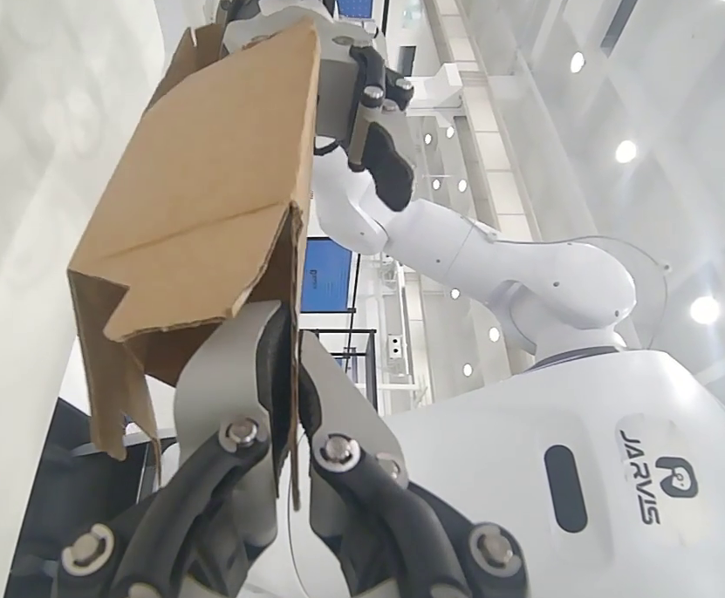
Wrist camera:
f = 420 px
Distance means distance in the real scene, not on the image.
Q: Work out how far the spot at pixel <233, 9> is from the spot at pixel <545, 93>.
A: Taking depth into account, the spot at pixel <233, 9> and the spot at pixel <545, 93> are 240.4 inches apart.
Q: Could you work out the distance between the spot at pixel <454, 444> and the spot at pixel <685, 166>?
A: Between the spot at pixel <454, 444> and the spot at pixel <685, 166>, the distance is 185.6 inches.
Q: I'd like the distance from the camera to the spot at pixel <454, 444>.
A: In this image, the depth of the spot at pixel <454, 444> is roughly 16.5 inches.
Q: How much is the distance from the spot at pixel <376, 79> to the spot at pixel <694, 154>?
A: The distance separating the spot at pixel <376, 79> and the spot at pixel <694, 154> is roughly 190.8 inches.
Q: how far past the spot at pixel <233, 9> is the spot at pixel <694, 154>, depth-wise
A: Behind the spot at pixel <233, 9>, at a greater camera distance, sits the spot at pixel <694, 154>, by 147.1 inches.
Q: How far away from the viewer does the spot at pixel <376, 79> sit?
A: From the lens, the spot at pixel <376, 79> is about 7.4 inches away.
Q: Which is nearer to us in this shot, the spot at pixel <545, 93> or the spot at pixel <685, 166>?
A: Between the spot at pixel <545, 93> and the spot at pixel <685, 166>, the one more in the foreground is the spot at pixel <685, 166>.
